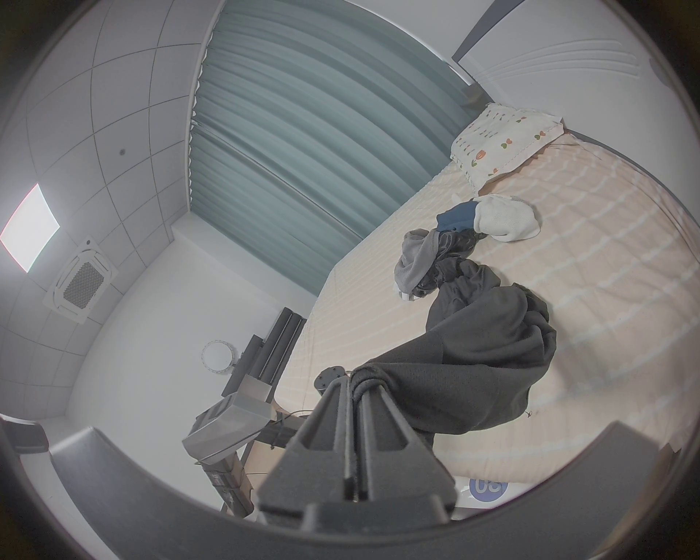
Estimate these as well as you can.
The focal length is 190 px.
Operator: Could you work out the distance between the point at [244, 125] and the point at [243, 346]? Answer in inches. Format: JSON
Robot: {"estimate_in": 118.0}
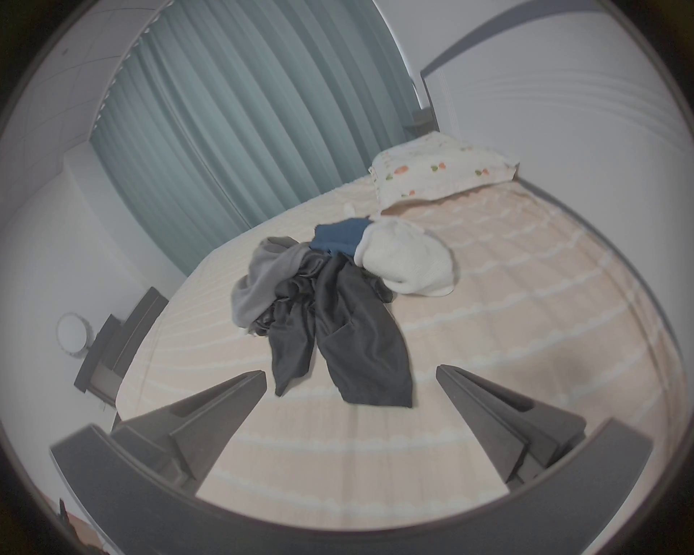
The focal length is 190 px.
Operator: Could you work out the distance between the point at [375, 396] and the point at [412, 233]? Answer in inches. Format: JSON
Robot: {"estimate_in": 9.7}
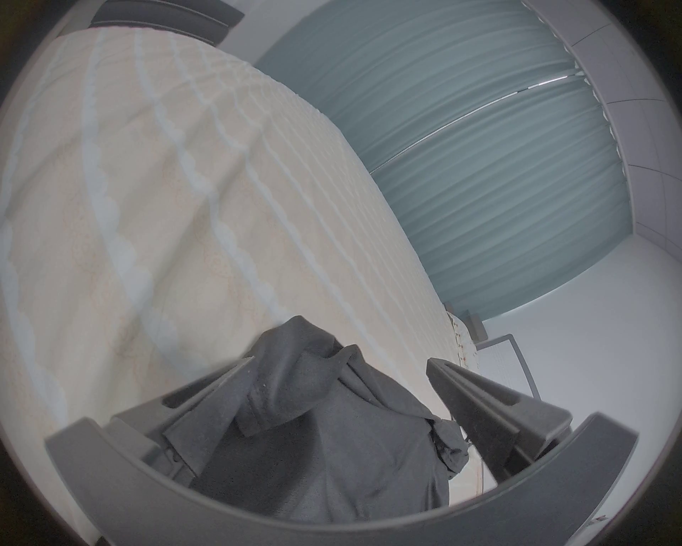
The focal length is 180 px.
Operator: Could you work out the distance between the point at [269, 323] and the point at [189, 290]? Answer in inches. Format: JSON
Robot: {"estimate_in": 2.4}
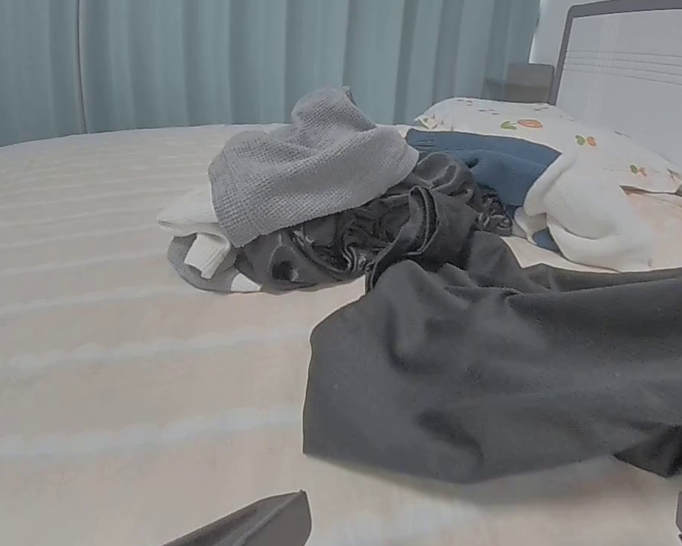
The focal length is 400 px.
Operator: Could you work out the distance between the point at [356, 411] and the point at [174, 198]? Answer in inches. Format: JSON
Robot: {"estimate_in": 18.2}
